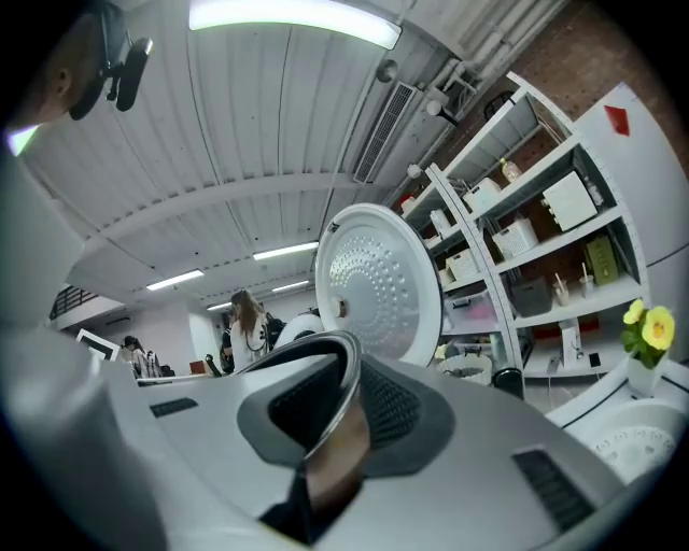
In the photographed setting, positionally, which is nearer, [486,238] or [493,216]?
[493,216]

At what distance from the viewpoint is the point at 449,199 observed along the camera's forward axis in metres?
1.085

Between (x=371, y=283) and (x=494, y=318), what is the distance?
130.3cm

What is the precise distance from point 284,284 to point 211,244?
2.597 metres

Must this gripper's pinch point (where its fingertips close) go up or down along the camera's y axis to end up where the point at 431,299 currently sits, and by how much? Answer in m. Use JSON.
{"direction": "up", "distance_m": 0.031}

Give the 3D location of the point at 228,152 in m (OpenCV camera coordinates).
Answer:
(-1.169, -1.217, 1.144)

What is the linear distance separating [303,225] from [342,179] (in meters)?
1.204

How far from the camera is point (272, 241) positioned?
2.963 metres

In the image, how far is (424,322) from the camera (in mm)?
146

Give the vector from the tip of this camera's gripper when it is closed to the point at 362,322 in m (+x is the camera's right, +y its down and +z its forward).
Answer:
(0.029, 0.020, 0.146)

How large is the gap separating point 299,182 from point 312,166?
25.6cm

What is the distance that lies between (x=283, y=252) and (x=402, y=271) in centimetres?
283.2

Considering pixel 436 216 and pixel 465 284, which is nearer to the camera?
pixel 465 284

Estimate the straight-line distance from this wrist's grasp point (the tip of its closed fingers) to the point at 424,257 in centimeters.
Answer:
11.2

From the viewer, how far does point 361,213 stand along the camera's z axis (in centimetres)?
20.6

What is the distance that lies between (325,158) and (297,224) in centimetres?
133.0

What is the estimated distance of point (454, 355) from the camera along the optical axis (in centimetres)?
127.1

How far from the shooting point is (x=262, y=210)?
210.6 cm

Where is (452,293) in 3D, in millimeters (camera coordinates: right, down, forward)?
(1081, 175, 1510)

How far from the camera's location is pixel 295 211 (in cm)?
241.1

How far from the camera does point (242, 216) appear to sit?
2.049 meters

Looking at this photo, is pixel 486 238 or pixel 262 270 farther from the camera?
pixel 262 270

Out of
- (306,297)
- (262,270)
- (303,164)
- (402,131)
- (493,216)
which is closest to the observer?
(493,216)

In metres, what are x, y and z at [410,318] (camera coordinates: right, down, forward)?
(0.070, 0.047, 0.173)

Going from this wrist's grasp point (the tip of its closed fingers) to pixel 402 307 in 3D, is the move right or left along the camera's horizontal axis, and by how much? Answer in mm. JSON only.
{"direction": "right", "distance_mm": 71}

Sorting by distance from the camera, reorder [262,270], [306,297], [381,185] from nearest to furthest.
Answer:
[381,185]
[262,270]
[306,297]

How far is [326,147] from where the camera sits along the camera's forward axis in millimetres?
1544
